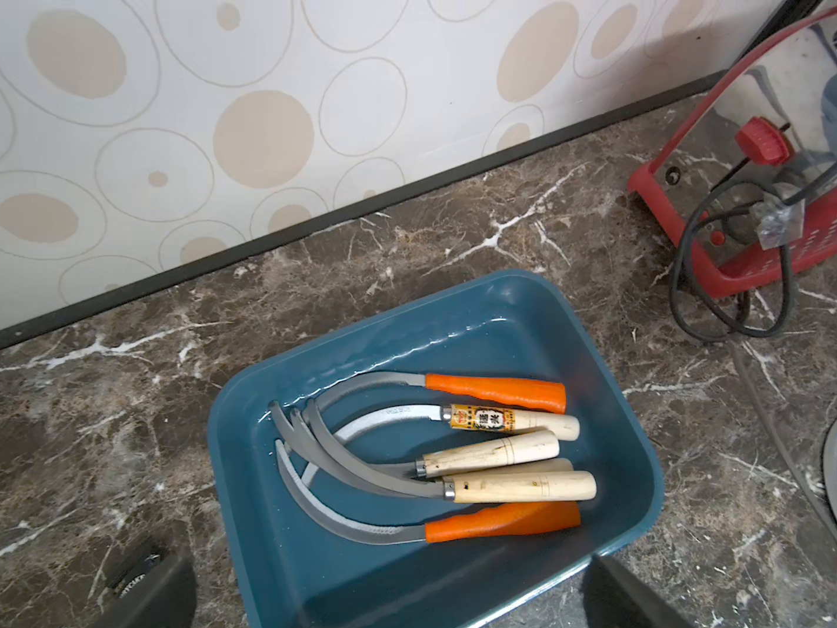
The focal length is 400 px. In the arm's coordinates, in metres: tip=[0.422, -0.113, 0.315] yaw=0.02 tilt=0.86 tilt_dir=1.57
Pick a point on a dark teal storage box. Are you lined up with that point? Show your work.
Dark teal storage box: pixel (502, 318)
Going straight down, the gripper lands at: (384, 539)
Offset right in the picture ≈ 0.131 m
Offset up in the picture ≈ 0.210 m
Picture right, in the arm's axes = (cos(yaw), sin(yaw)) = (cos(0.02), sin(0.02)) = (1.000, 0.020)
Picture up, in the arm's axes = (-sin(yaw), cos(yaw)) = (-0.020, 1.000)
Move = offset right · picture right + offset up · picture up = 0.131 · (1.000, 0.020) + 0.210 · (-0.020, 1.000) = (0.127, 0.213) m
Goal = tip + move = (0.422, -0.113) + (0.127, 0.213) = (0.549, 0.100) m
Distance to move = √(0.127² + 0.213²) = 0.248 m
Lined up (within 0.02 m)? 0.248 ≥ 0.02, so no
